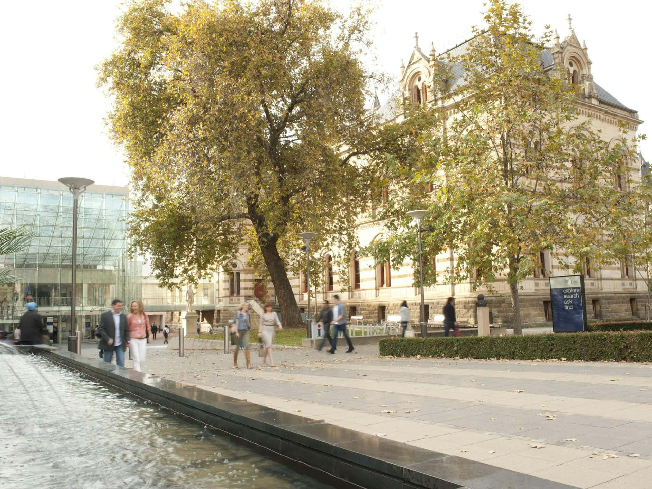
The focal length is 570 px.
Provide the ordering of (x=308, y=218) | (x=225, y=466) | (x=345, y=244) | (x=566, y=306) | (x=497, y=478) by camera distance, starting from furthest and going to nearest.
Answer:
(x=345, y=244)
(x=308, y=218)
(x=566, y=306)
(x=225, y=466)
(x=497, y=478)

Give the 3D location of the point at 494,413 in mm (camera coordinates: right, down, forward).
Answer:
(2256, 2270, 7641)

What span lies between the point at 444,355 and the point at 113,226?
1322 inches

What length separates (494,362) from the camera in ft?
50.0

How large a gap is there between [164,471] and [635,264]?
19.6 meters

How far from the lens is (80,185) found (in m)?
18.9

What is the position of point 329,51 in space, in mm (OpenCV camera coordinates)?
(146, -8760, 25859)

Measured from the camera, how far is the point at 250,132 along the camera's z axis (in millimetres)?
24031

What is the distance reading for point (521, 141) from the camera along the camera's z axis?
21094mm

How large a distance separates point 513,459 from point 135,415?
5.59 m

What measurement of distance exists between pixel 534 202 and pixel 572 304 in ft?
13.7

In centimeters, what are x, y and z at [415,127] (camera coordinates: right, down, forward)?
(414, -543, 2644)

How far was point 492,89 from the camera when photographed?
65.5 feet

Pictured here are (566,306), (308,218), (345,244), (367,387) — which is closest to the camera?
(367,387)

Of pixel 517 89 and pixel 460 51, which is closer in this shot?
pixel 517 89

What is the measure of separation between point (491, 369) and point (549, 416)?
6.22m

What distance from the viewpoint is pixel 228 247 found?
30.1 meters

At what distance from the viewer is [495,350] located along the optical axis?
16203mm

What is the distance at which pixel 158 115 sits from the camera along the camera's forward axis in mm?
27484

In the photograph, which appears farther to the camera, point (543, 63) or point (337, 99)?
point (543, 63)

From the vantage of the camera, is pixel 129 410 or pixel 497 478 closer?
pixel 497 478

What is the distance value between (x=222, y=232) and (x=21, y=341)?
1295 centimetres

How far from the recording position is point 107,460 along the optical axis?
19.3ft
